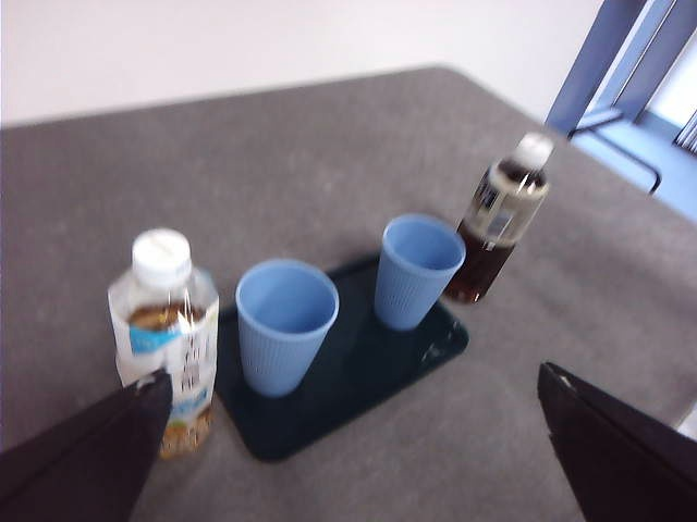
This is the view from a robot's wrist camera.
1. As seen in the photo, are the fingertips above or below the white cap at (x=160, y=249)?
below
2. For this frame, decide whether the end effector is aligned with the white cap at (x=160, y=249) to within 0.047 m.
no
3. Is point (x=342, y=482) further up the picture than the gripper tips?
no
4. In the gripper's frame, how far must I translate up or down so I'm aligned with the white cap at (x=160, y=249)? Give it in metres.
down: 0.021
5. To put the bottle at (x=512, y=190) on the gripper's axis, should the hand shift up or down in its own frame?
down
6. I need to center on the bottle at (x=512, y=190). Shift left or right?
right
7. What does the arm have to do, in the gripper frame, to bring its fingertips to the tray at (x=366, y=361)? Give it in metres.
right: 0.009, down: 0.204, forward: 0.336
